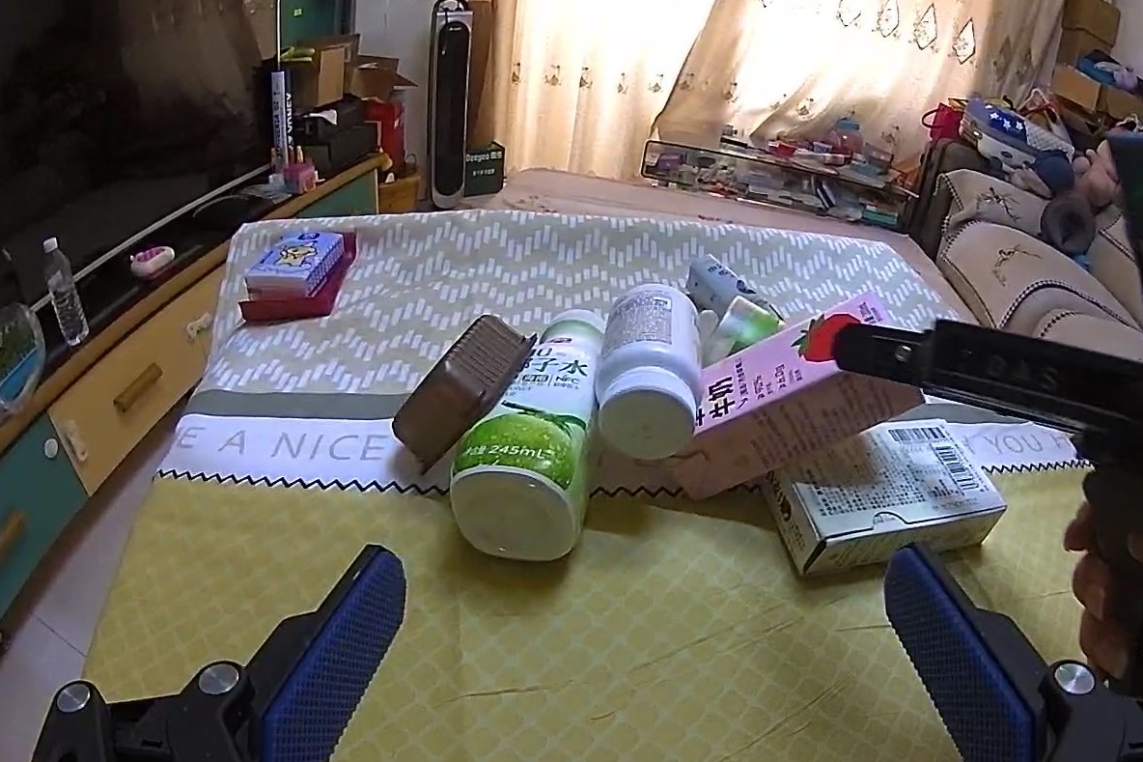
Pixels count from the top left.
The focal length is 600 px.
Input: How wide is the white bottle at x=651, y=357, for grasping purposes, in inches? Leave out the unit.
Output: 1.7
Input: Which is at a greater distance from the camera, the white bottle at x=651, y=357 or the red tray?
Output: red tray
